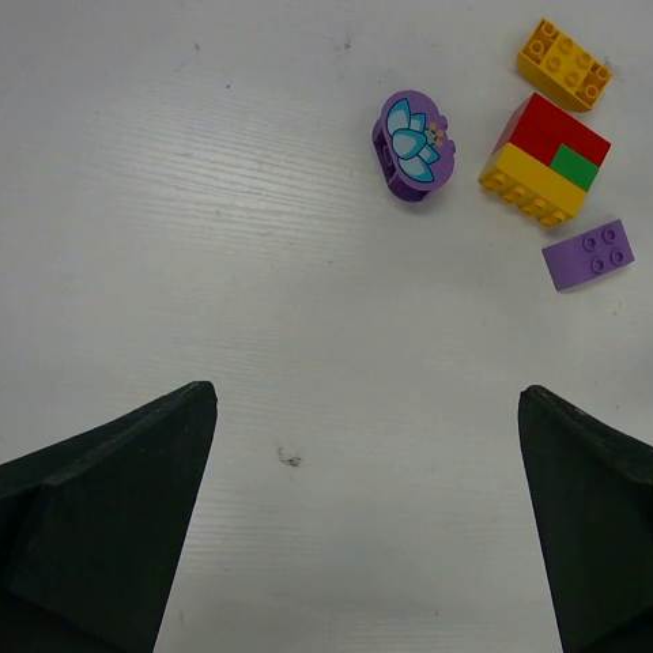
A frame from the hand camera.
From the camera's view, is it untrue that the purple lego at (410, 139) is not to the right of the yellow brick at (555, 64)?
no

If the image is rotated 180 degrees, which side of the purple lego at (410, 139) does the yellow brick at (555, 64) end up on: right or left?
left

If objects in the photo were listed from top to bottom, which of the yellow brick at (555, 64) or the orange-yellow brick at (521, 180) would come later?
the orange-yellow brick

If this photo were flipped horizontally, which side would the orange-yellow brick at (521, 180) be on, right or left?
left

